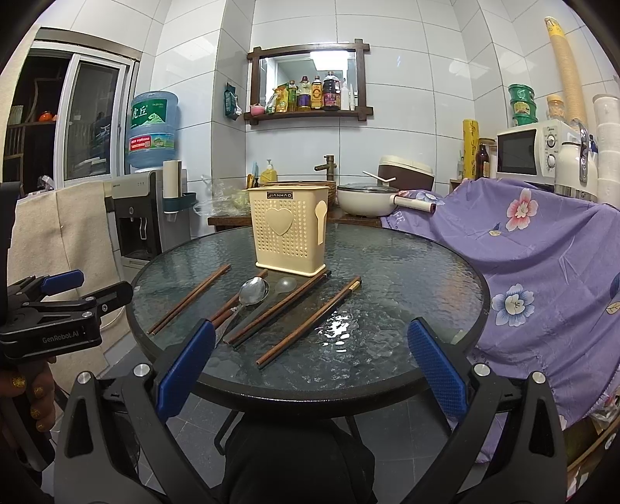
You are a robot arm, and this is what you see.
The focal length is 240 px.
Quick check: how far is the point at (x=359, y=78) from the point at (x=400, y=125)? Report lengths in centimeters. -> I'd say 37.5cm.
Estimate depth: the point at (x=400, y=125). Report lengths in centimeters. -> Estimated at 120.6cm.
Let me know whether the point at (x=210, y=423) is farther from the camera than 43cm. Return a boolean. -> True
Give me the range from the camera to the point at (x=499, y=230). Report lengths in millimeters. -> Looks like 651mm.
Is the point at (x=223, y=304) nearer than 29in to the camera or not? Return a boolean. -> True
